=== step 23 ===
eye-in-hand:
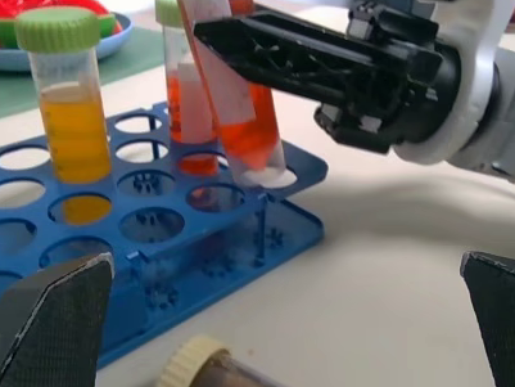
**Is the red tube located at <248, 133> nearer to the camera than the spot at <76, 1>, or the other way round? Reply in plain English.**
It looks like the red tube located at <248, 133> is nearer.

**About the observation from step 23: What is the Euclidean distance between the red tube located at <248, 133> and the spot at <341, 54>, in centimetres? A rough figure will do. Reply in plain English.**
Around 5 cm.

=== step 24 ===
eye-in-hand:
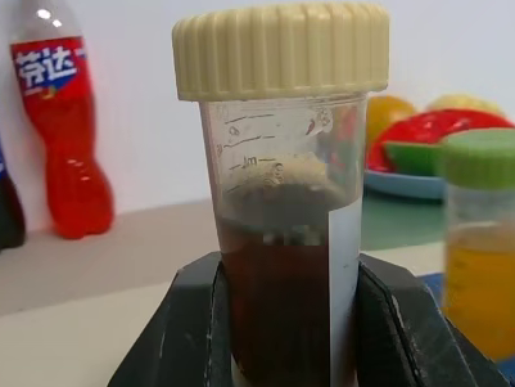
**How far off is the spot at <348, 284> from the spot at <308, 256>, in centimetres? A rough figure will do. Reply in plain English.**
Close to 1 cm.

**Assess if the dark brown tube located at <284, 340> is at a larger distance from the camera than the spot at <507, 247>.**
no

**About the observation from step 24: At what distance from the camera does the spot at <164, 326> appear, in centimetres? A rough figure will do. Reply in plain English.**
Looks like 7 cm.

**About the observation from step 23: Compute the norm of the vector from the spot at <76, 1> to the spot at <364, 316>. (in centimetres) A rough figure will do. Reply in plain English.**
~49 cm

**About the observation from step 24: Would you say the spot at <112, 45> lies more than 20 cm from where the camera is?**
yes

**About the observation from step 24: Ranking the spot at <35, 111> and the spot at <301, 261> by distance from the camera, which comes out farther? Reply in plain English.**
Probably the spot at <35, 111>.

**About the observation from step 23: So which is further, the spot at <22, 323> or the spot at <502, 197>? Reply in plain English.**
I think the spot at <502, 197>.

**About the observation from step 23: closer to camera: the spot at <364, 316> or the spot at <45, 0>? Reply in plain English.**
The spot at <364, 316>.

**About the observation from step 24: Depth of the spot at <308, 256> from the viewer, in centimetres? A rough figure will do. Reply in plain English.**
I'd estimate 8 cm.

